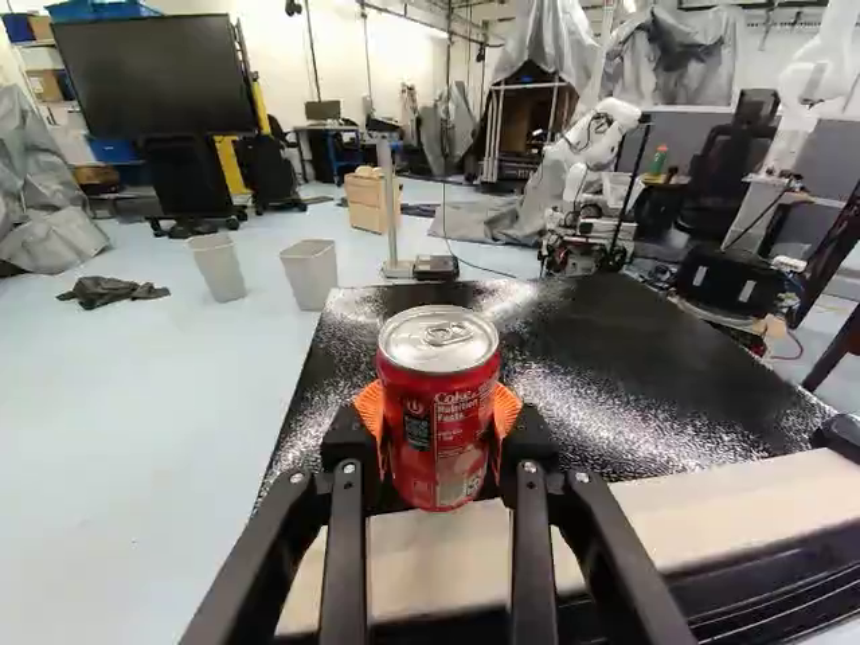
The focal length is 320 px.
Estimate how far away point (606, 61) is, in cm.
265.2
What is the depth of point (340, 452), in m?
0.133
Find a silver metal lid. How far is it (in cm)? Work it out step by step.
Position in the image: (434, 339)
Edges: (379, 339), (497, 339)
Size in the image = 497 - 379 = 118 px
Physical size ≈ 5.6 cm
Distance from the camera = focal length · physical size / size in the image = 320 · 5.6 / 118 = 15.2 cm
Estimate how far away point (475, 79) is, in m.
7.376
